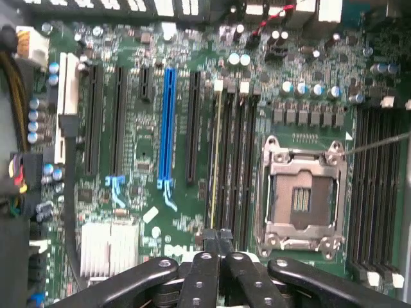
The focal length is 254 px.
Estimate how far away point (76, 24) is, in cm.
21.1
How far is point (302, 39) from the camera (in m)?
0.216
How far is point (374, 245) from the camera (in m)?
0.217
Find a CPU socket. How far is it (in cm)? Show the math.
Location: (302, 193)
Edges: (298, 249), (304, 150)
Apparent size = sqrt((304 - 298)**2 + (249 - 150)**2) = 99 px
Actual size ~ 8.5 cm
Distance from the camera = focal length * actual size / apparent size = 254 * 8.5 / 99 = 21.8 cm
